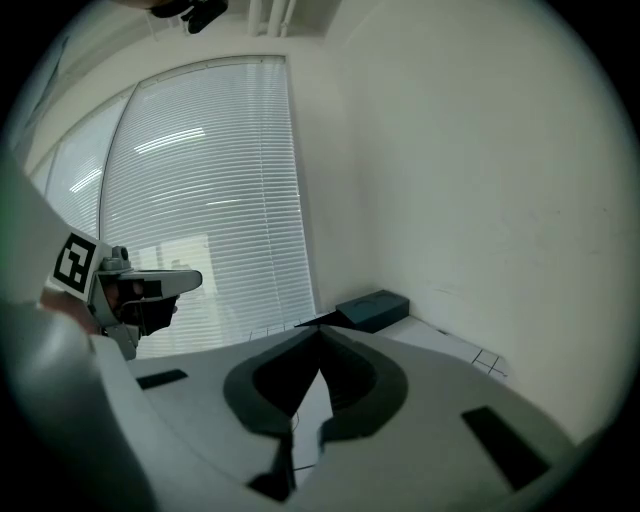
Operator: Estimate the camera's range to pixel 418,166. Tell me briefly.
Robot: Depth: 36.7cm.
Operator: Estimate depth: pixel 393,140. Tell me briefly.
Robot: 42.0cm from the camera.
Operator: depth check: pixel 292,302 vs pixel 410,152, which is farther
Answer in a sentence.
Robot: I'd go with pixel 292,302.
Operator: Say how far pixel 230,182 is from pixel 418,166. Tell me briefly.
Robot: About 69.3cm.
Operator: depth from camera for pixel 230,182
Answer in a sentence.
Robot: That's 54.3cm.
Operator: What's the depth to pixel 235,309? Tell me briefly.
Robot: 56.8cm, roughly.
